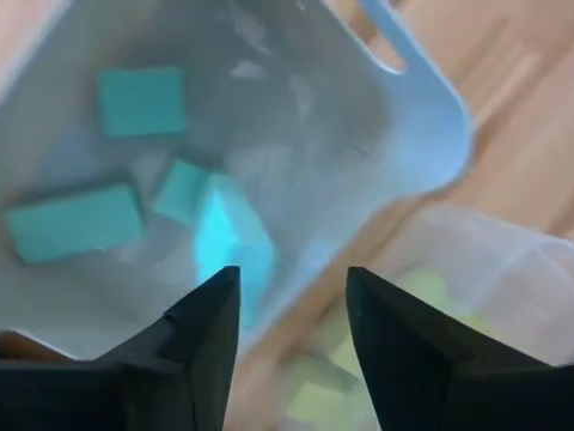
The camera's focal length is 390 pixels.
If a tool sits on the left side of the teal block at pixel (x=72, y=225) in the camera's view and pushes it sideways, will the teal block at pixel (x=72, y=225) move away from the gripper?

No

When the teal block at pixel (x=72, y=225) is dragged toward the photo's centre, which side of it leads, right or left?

Right

